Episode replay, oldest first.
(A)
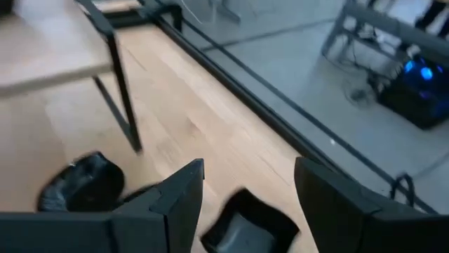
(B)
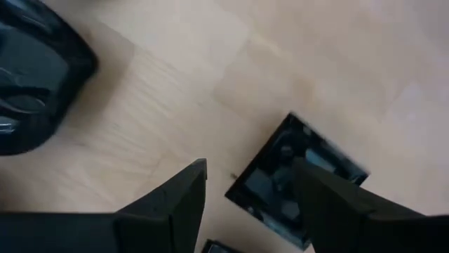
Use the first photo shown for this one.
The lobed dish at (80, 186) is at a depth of 26 cm.
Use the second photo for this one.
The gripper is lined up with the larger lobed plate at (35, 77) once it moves 10 cm left and 4 cm up.
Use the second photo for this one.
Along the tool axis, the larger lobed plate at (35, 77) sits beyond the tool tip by 1 cm.
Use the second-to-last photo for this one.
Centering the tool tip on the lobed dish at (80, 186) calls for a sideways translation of 18 cm left.
